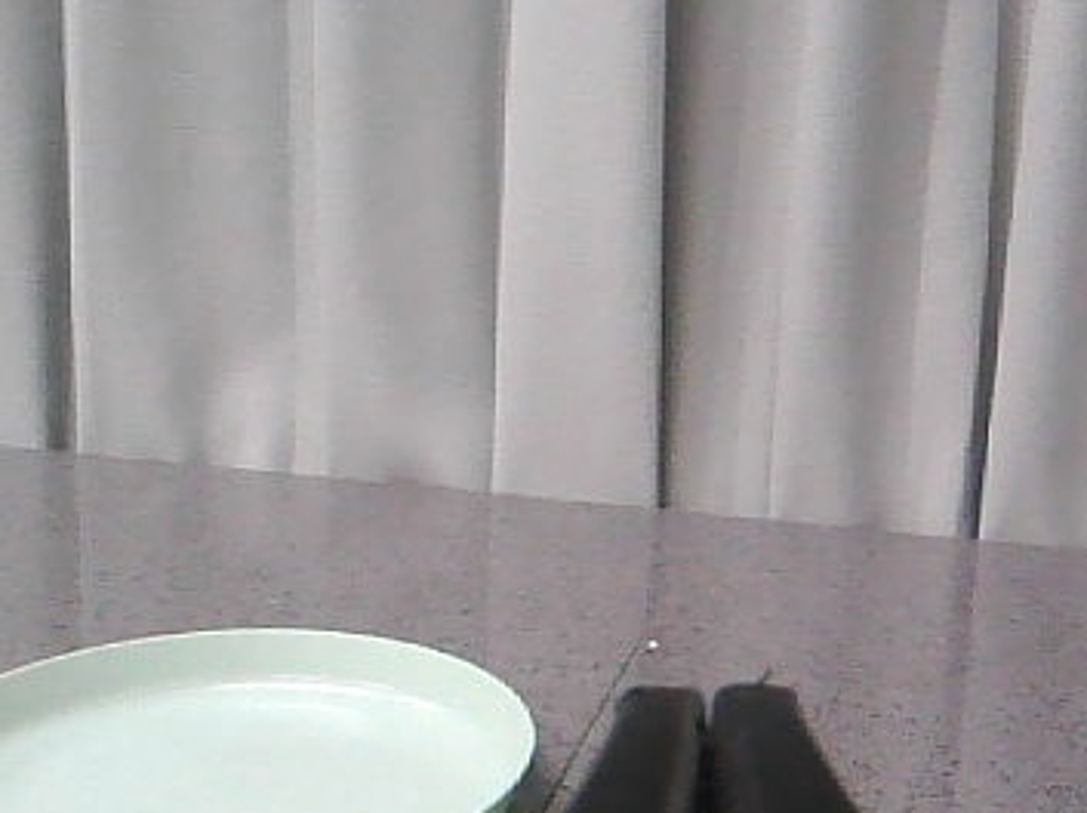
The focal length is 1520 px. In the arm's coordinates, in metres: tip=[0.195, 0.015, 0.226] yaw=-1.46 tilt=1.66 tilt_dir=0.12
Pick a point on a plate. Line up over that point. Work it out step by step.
Plate: pixel (207, 783)
Where the gripper would land: below the image
Gap right in the image ~ -0.136 m
Gap up in the image ~ 0.312 m
Image right, in the arm's axes = (cos(yaw), sin(yaw)) = (cos(-1.46), sin(-1.46)) = (0.111, -0.994)
Image up, in the arm's axes = (-sin(yaw), cos(yaw)) = (0.994, 0.111)
Move = gap right * image right + gap up * image up = -0.136 * (0.111, -0.994) + 0.312 * (0.994, 0.111) = (0.295, 0.170) m
New position = tip + move = (0.195, 0.015) + (0.295, 0.170) = (0.490, 0.185) m
Length of the move = sqrt(0.295**2 + 0.170**2) = 0.340 m
Already lined up (within 0.02 m)? 0.340 >= 0.02, so no
